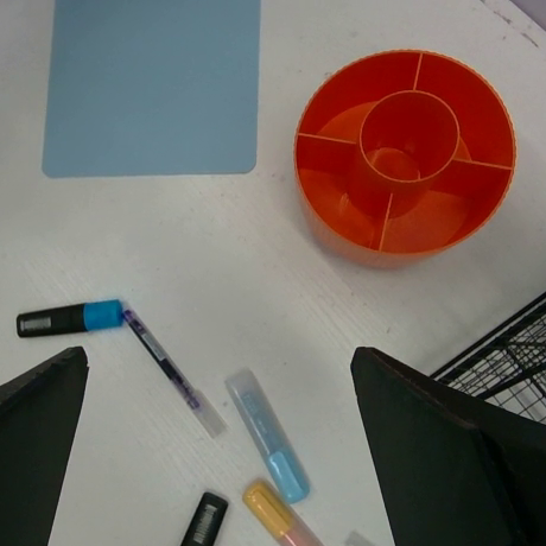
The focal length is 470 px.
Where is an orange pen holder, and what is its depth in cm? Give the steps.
Pixel: (406, 147)
Edge pixels: (364, 58), (441, 250)
Size in the image = √((441 - 364)² + (250 - 58)²) = 207 px
Real size ≈ 15.8 cm
Depth = focal length × real size / size in the image = 470 × 15.8 / 207 = 35.9 cm
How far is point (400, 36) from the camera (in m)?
0.424
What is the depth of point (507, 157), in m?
0.315
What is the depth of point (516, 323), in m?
0.355
